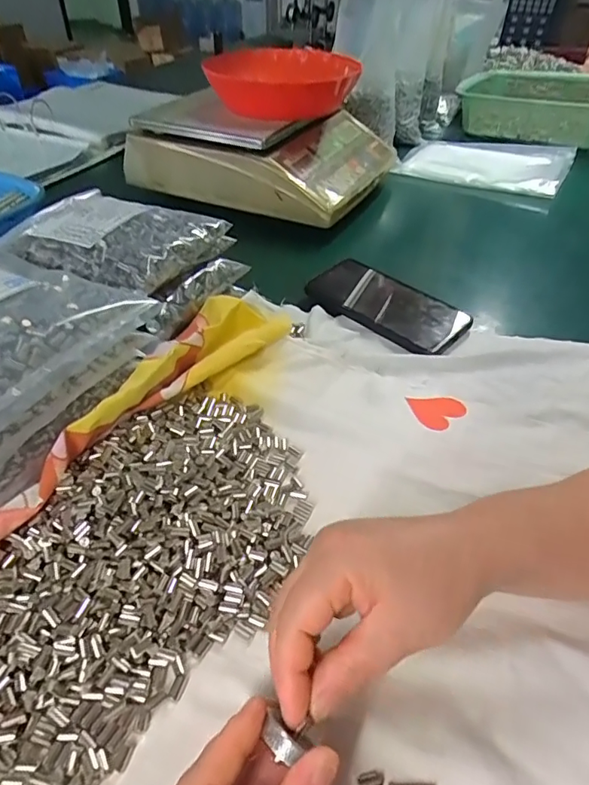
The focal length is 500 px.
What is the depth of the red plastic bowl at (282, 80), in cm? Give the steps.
Edge pixels: (201, 68), (362, 68)
Actual span: about 22.2 cm
Span in pixels = 362 - 201 = 161 px
Distance from the camera = focal length * actual span / span in pixels = 500 * 22.2 / 161 = 68.9 cm
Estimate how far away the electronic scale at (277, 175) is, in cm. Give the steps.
Edge pixels: (131, 118), (387, 173)
Actual span: about 37.9 cm
Span in pixels = sqrt((387 - 131)^2 + (173 - 118)^2) = 262 px
Distance from the camera = focal length * actual span / span in pixels = 500 * 37.9 / 262 = 72.3 cm
